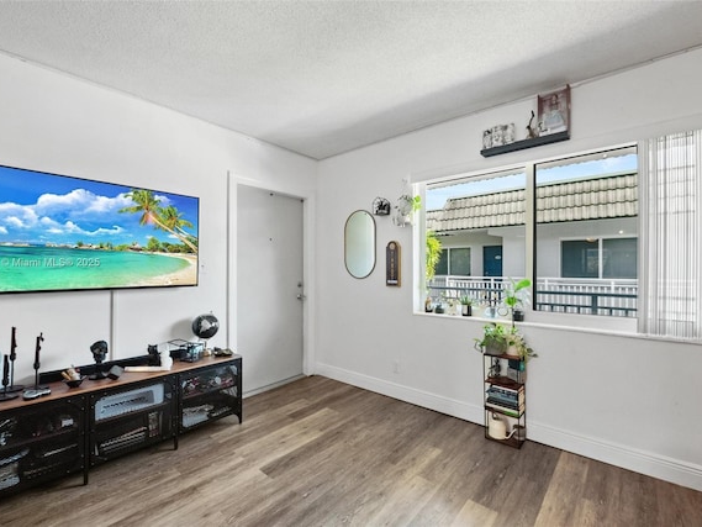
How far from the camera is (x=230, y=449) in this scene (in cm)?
238

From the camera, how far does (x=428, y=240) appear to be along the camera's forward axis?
11.0ft

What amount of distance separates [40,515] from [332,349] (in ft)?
8.75

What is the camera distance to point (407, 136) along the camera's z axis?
336 cm

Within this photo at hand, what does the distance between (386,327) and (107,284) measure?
245 cm

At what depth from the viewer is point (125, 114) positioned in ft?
8.24

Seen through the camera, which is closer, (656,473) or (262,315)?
(656,473)

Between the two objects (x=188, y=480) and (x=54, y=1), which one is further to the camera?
(x=188, y=480)

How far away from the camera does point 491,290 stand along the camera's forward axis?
9.93 ft

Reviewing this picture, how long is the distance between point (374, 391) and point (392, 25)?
3123 millimetres

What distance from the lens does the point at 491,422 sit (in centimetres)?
263

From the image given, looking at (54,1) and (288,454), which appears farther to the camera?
(288,454)

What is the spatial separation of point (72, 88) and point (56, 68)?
0.42 ft

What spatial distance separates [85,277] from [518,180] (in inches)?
132

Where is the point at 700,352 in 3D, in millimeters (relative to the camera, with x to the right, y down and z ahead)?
(2050, 523, 2088)

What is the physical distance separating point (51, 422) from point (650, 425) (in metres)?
3.64

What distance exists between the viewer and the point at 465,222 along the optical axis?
3194 mm

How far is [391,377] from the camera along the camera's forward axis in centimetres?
344

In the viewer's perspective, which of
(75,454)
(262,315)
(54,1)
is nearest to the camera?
(54,1)

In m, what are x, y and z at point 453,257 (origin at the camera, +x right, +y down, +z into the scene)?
(0.97, -0.06, 3.27)

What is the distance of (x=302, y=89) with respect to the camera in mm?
2512

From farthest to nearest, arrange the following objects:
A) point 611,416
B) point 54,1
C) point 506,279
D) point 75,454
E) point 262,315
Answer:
point 262,315, point 506,279, point 611,416, point 75,454, point 54,1

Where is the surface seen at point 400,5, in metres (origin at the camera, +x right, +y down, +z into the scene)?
(0.25, -1.30, 1.73)
